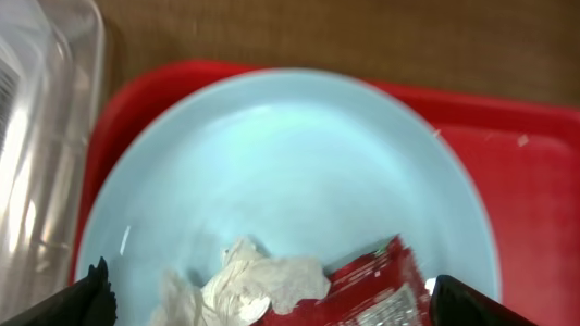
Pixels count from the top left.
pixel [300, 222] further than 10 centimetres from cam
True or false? true
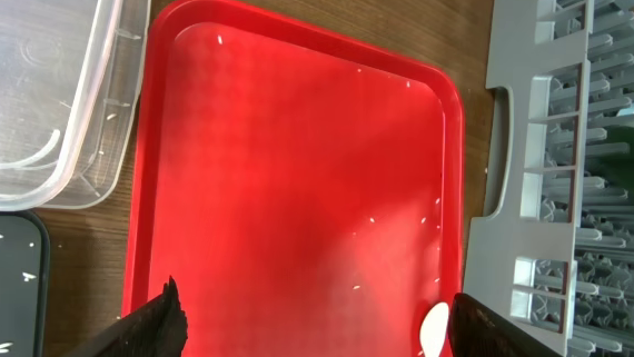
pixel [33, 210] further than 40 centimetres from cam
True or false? false
